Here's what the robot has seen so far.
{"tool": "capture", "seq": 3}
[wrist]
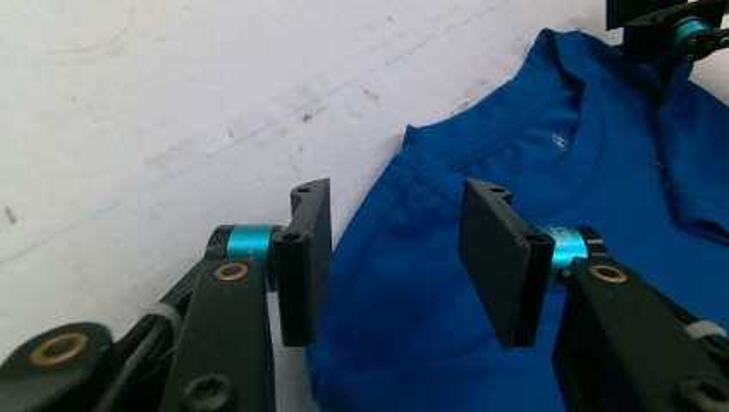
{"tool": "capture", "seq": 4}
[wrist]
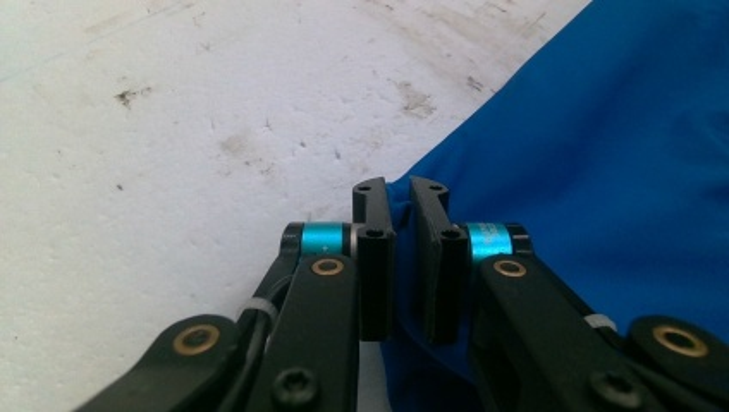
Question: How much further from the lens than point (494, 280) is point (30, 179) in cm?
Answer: Roughly 5.4 cm

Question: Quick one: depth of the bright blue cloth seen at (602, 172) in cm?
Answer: Roughly 14.0 cm

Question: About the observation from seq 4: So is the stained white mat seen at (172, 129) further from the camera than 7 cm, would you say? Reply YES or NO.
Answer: YES

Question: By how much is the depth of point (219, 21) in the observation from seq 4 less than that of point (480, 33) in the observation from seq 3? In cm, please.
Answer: 3.0 cm

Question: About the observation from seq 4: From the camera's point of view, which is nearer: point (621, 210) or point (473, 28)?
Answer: Point (621, 210)

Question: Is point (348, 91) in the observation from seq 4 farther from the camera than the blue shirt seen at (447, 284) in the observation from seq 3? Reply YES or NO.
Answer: YES

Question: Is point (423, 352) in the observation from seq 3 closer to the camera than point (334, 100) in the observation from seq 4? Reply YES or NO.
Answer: YES

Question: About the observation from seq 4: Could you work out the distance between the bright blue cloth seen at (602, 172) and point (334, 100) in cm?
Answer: Roughly 10.8 cm

